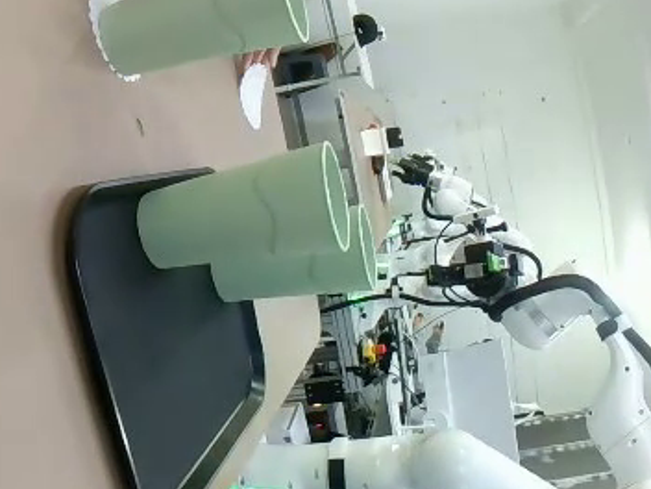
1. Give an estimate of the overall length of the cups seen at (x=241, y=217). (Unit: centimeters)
Roughly 16.7 centimeters at its longest.
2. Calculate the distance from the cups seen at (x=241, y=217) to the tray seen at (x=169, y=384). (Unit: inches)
Roughly 6.0 inches in a straight line.
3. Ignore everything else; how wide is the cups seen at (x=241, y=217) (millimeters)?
Around 66 millimeters, I'd say.
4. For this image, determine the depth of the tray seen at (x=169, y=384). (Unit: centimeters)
Maybe 55.0 centimeters.
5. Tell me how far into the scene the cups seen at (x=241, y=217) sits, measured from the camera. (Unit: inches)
19.5 inches from the camera.
